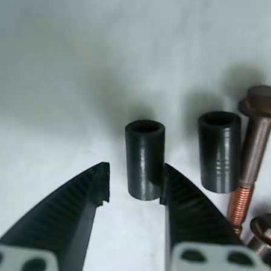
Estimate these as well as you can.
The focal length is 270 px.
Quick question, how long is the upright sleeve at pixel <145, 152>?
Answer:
Roughly 3.8 centimeters at its longest.
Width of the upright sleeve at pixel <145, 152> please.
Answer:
1.7 centimeters
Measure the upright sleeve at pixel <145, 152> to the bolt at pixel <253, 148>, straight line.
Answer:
About 4.9 centimeters, straight-line.
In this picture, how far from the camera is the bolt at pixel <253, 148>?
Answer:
Roughly 12.1 centimeters from the viewpoint.
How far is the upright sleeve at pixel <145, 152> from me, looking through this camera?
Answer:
That's 11.7 centimeters.
